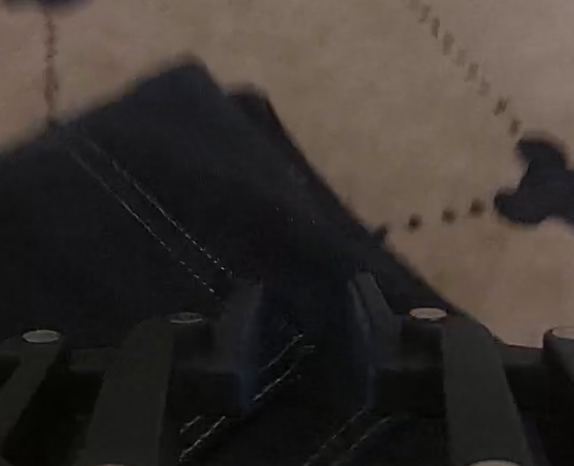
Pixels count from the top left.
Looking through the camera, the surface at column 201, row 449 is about 13.3 cm away.
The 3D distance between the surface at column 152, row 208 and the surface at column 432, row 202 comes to 12.3 cm.
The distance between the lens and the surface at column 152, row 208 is 18.6 cm.
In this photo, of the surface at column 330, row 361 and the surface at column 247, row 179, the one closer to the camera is the surface at column 330, row 361.
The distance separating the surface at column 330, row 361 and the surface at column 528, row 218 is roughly 14.7 cm.
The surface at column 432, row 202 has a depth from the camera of 26.1 cm.
